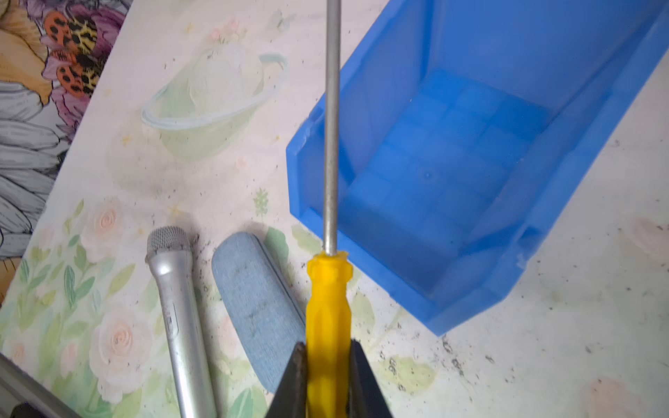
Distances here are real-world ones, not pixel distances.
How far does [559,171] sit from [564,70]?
0.149m

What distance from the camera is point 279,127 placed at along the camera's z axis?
0.312 meters

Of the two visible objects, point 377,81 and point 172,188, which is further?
point 172,188

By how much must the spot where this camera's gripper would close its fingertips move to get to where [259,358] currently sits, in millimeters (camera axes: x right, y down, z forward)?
(-64, 72, 123)

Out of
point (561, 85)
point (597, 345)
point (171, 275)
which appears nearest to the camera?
point (597, 345)

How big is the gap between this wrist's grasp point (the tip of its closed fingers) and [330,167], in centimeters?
6.8

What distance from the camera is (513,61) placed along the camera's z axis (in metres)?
0.218

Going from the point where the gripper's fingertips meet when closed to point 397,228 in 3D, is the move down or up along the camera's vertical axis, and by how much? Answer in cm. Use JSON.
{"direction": "up", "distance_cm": 4.0}

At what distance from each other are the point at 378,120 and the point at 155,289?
34.6 cm

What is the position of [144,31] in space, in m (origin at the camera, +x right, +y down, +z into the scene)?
(-0.363, -0.345, 0.462)

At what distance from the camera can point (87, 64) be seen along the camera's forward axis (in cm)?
50.4

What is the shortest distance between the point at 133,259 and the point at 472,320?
0.432 metres

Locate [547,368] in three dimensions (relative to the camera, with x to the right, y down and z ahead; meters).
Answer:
(0.174, 0.111, 0.185)

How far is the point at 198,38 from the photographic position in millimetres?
405

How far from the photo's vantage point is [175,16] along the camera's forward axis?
440 mm

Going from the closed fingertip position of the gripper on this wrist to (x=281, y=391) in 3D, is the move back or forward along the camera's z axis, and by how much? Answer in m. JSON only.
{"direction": "back", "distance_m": 0.028}

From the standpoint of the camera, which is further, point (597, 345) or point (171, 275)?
point (171, 275)

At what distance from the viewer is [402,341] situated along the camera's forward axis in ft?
0.718

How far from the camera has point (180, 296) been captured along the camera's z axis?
0.867 feet

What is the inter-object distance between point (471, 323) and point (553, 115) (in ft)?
0.640

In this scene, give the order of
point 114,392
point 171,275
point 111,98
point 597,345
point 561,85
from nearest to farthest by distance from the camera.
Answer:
1. point 597,345
2. point 561,85
3. point 171,275
4. point 114,392
5. point 111,98

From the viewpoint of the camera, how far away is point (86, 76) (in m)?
0.506

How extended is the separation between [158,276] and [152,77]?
359 mm

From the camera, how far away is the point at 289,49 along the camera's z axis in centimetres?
33.6

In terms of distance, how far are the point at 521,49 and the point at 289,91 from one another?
25.3 centimetres

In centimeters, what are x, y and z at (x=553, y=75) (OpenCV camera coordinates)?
(19.6, -11.6, 20.4)
